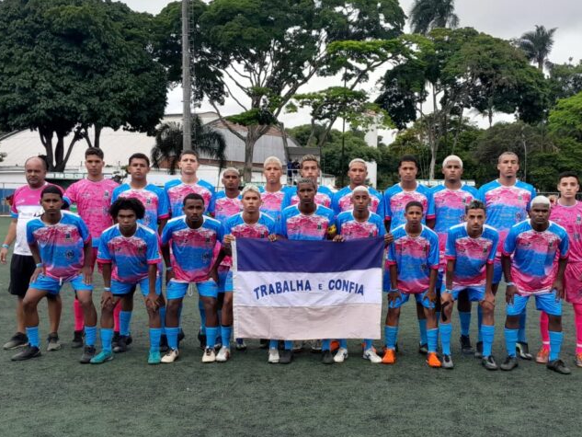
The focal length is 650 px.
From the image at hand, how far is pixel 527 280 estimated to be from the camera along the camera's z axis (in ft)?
19.5

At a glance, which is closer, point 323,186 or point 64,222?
point 64,222

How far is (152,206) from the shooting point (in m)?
7.13

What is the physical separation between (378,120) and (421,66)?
4.09 m

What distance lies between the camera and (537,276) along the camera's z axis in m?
5.91

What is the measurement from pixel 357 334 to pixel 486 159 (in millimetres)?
38869

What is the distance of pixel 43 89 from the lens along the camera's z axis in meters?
32.9

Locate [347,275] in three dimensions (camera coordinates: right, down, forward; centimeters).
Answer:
(56, 57, 639)

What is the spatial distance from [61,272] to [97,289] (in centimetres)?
469

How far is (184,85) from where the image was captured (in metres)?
31.5

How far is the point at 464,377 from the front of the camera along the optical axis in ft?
18.6

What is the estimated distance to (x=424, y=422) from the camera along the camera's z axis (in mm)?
4589

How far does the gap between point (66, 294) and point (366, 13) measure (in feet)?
96.5

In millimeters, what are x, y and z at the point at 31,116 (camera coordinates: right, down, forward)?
(-12642, -4987, 33073)

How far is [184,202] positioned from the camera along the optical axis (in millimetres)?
6129

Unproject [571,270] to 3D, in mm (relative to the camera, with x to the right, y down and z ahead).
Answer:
(2827, 518, 6295)

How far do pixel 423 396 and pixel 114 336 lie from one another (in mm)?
3473

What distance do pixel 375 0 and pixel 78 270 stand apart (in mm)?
33006

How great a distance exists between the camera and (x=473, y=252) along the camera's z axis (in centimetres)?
605

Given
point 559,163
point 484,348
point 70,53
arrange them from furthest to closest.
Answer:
point 559,163, point 70,53, point 484,348

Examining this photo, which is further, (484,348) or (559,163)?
(559,163)

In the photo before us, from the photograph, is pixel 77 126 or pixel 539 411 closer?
pixel 539 411

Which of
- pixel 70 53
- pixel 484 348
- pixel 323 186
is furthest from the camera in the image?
pixel 70 53
